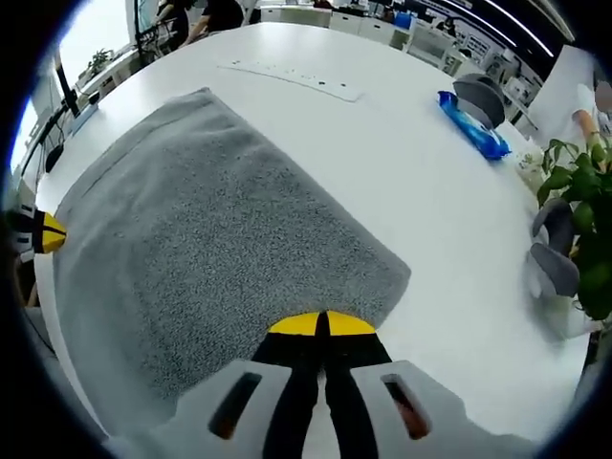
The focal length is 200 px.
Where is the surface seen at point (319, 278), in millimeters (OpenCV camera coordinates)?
(2, 34, 122)

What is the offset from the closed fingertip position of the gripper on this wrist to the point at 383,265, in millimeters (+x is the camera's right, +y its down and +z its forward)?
(34, -27, 1)

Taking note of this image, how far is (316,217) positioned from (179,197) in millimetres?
113

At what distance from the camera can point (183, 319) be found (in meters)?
0.098

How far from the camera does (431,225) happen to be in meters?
0.162

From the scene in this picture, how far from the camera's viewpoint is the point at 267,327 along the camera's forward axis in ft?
0.344

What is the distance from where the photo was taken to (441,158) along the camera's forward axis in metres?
0.209

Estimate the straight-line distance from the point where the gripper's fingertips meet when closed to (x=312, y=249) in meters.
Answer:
0.041

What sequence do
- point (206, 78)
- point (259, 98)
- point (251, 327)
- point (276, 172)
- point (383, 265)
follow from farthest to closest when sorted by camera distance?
point (206, 78) → point (259, 98) → point (276, 172) → point (383, 265) → point (251, 327)

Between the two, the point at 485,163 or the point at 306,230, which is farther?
the point at 485,163

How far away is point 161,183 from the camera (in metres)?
0.139

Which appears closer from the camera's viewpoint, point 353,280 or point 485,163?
point 353,280

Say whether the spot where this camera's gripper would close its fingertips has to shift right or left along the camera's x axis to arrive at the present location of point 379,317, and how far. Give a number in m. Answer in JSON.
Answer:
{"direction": "right", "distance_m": 0.028}

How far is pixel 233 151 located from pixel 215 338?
150 mm

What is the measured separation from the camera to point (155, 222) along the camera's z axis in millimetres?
123

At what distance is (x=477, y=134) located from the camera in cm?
23.5

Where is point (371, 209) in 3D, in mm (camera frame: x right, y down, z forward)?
(44, -11, 160)

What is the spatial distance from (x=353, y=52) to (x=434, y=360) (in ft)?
1.983

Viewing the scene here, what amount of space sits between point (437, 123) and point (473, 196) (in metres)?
0.140

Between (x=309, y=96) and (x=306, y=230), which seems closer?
(x=306, y=230)

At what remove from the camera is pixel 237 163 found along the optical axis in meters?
0.156

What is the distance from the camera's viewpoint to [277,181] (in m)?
0.152

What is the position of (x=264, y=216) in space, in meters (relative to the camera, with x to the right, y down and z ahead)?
(-0.036, -0.005, 0.137)

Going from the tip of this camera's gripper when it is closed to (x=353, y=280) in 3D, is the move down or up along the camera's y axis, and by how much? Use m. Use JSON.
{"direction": "up", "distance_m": 0.019}

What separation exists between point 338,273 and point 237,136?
6.05 inches

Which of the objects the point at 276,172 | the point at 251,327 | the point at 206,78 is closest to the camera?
the point at 251,327

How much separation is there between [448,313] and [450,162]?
185mm
